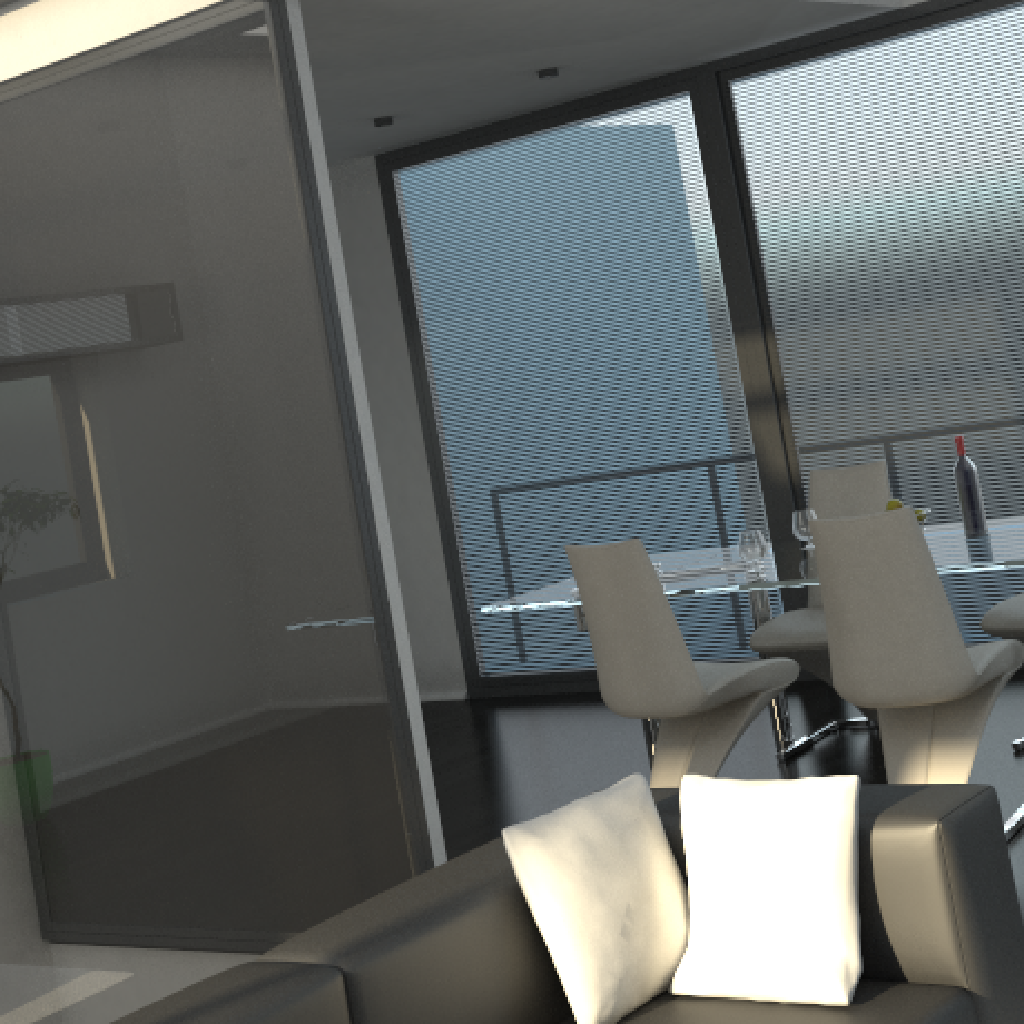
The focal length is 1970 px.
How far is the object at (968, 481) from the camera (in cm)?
643.3
